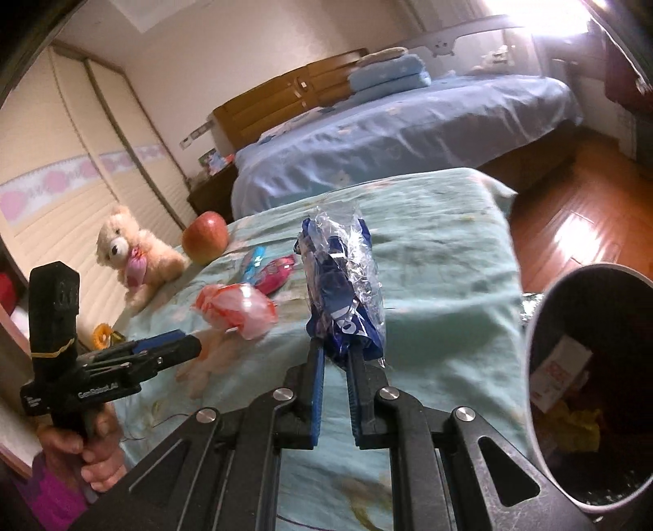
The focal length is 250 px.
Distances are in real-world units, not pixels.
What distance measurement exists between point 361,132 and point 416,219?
15.58 inches

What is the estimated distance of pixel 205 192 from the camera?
1879mm

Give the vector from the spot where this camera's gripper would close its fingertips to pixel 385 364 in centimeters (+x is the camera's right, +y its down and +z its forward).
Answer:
(3.2, 1.6, 2.0)

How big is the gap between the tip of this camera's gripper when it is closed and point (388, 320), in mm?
51

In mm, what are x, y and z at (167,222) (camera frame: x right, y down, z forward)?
(-1123, -396, 1434)

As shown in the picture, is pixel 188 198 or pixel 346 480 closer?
pixel 346 480

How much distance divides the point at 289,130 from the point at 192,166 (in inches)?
41.80

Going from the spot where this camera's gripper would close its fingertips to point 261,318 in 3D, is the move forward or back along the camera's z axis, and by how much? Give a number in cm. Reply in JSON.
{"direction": "forward", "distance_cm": 7.0}

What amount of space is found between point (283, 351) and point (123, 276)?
465mm

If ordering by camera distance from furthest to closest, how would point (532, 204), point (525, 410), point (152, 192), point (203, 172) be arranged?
point (203, 172), point (152, 192), point (532, 204), point (525, 410)

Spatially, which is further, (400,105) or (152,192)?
(152,192)

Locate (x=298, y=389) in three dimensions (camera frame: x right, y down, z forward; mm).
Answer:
(-11, 38, 83)

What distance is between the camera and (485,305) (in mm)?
134

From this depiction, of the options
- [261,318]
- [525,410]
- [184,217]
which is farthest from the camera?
[184,217]

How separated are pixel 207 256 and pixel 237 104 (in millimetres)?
2257

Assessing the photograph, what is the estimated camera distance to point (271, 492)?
0.140 ft

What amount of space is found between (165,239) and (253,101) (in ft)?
5.109

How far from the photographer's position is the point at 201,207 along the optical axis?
1929 mm

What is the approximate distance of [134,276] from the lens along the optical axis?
0.396m

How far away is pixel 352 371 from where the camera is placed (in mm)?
93

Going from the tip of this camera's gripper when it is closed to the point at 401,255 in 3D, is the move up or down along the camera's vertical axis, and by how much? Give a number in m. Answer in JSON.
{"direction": "up", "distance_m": 0.058}

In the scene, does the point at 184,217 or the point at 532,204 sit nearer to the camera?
the point at 532,204

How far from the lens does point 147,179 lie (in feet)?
4.335

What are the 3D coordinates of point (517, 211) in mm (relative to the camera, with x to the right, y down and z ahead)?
(767, -285, 801)

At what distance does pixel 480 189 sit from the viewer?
0.232 meters

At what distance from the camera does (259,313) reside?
0.196m

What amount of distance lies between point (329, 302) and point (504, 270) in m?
0.134
